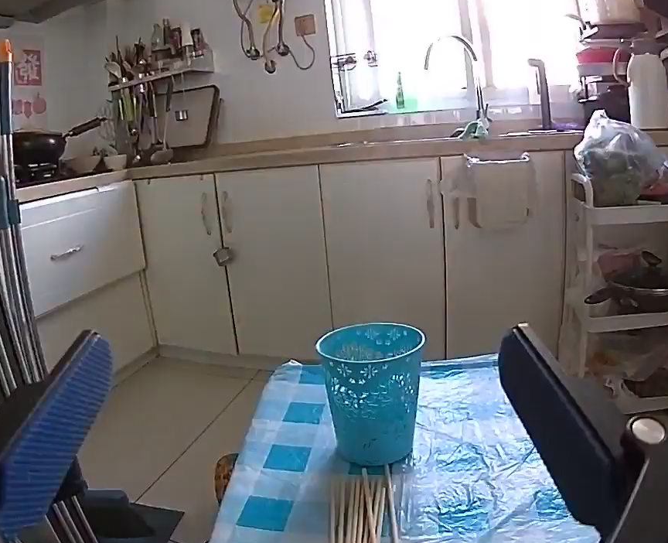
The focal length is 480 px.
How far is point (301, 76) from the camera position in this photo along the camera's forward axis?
1869 millimetres

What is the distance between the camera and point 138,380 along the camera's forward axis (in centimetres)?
165.3

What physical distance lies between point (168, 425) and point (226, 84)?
1429mm

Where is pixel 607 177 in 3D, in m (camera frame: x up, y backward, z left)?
(0.198, -0.979, -0.650)

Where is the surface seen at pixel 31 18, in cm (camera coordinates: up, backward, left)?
(104.1, -152.4, 130.3)

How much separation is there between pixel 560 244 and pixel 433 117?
0.803m

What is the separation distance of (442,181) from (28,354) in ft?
3.669

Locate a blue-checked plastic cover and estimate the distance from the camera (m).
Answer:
(468, 465), 0.554 m

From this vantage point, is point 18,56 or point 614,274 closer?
point 614,274

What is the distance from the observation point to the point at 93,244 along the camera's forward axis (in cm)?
140.6

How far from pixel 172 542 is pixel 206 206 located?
1.063 metres

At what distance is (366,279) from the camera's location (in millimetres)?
1481

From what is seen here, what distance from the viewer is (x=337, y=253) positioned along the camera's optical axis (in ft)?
4.861

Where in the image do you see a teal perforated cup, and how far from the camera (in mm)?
(371, 391), 538 mm

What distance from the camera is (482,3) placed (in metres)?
1.672

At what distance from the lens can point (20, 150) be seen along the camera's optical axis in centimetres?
137.8

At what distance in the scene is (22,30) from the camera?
152.0cm

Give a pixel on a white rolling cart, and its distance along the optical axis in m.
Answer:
(639, 295), 1.020 m

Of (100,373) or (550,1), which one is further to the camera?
(550,1)

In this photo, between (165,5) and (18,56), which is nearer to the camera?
(18,56)
